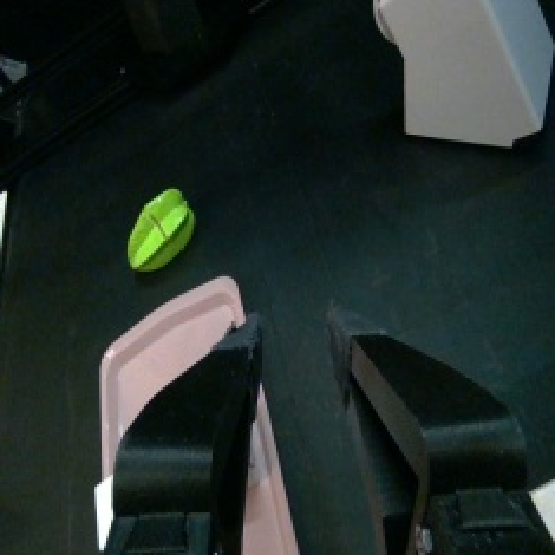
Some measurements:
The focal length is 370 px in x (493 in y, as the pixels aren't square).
[INFO] the spot at pixel <350, 38> → the pink tray at <157, 374> length (meters): 0.35
[INFO] the spot at pixel <29, 345> camera distance (meters): 0.40
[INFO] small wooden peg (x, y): Not in this picture
